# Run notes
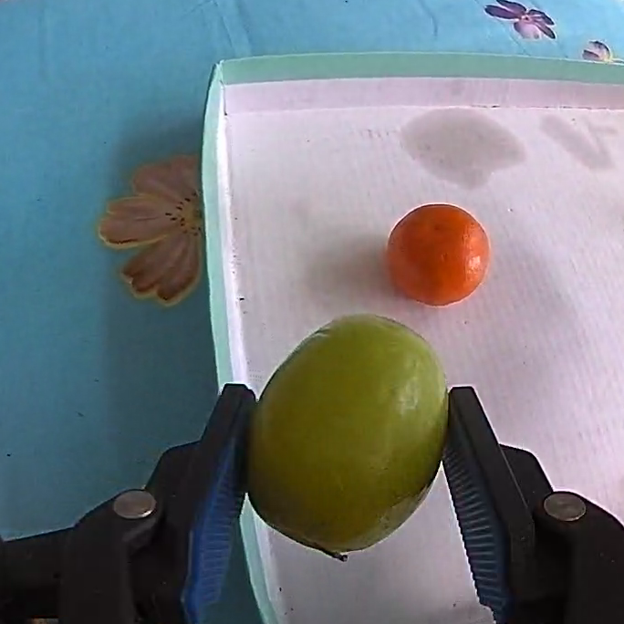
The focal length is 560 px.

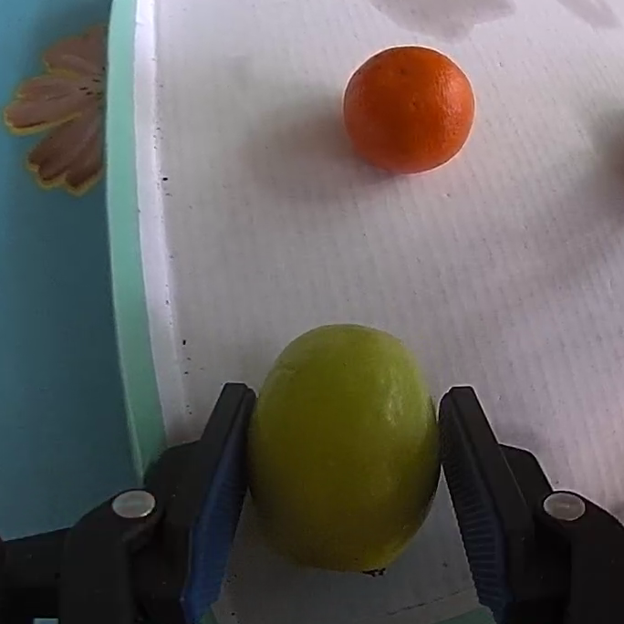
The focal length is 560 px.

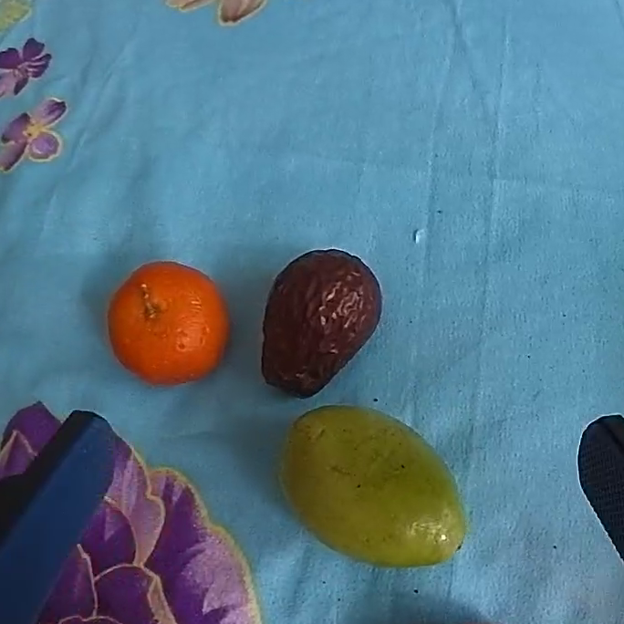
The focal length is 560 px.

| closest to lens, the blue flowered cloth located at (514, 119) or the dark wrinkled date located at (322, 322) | the dark wrinkled date |
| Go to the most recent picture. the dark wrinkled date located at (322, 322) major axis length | 4.5cm |
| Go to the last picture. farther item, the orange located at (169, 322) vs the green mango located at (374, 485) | the orange |
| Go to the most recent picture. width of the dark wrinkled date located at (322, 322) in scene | 3.1cm |
